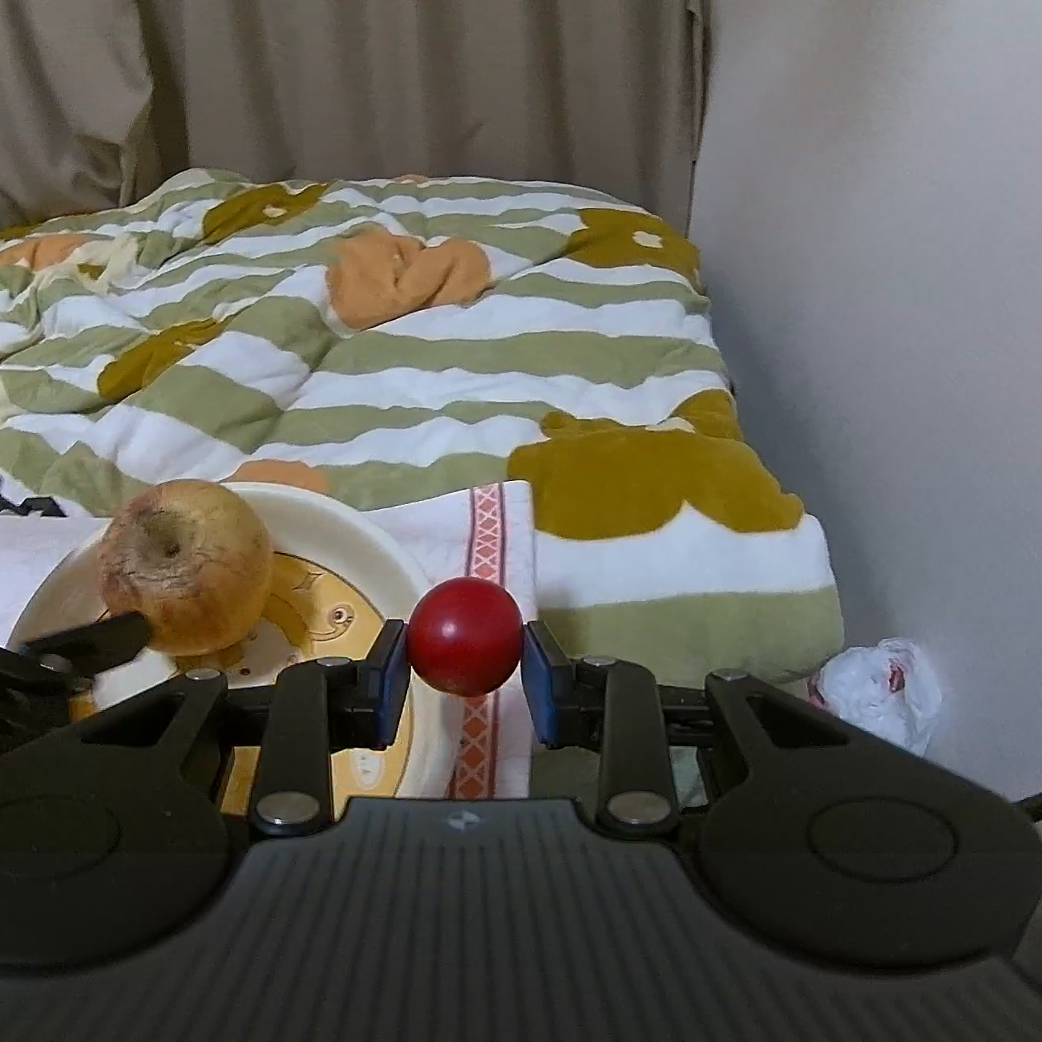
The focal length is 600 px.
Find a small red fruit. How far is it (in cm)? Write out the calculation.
Location: (468, 628)
Edges: (465, 577), (465, 696)
Apparent span = 696 - 577 = 119 px
True span ≈ 2.8 cm
Distance from the camera = focal length · true span / apparent span = 600 · 2.8 / 119 = 14.1 cm
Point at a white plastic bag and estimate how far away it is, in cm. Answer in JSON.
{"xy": [882, 688], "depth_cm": 46.2}
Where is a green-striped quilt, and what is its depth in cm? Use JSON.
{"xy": [410, 338], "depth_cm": 70.8}
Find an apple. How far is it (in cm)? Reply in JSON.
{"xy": [187, 555], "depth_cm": 20.2}
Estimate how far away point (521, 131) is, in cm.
109.4
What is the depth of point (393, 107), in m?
1.05
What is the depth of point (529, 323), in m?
0.70
